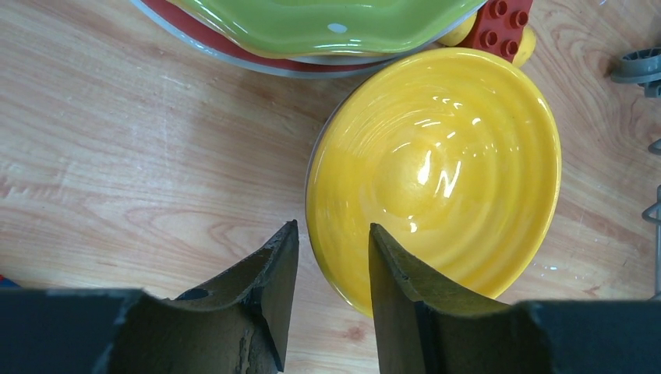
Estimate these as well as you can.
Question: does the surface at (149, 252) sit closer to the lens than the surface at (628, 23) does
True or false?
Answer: True.

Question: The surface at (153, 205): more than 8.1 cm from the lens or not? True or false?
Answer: True.

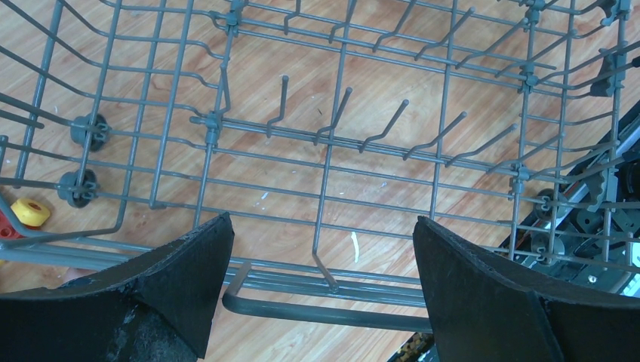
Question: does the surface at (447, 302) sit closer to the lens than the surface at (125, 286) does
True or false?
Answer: False.

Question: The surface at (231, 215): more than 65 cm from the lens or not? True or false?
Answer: False.

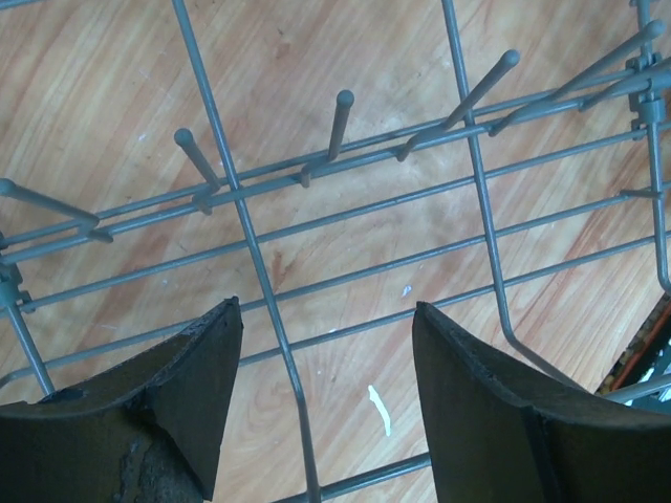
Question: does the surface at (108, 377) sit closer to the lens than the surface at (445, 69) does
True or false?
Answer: True.

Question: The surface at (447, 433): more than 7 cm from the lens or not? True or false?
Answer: True.

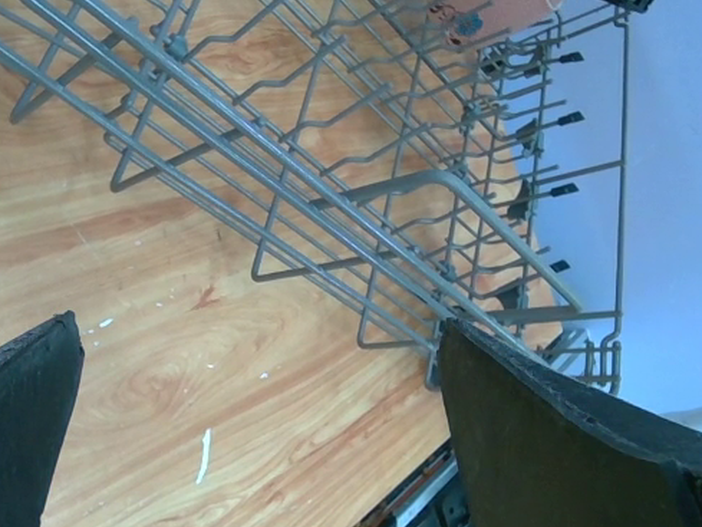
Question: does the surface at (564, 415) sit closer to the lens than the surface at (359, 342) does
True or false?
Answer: True.

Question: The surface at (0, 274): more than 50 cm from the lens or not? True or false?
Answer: False.

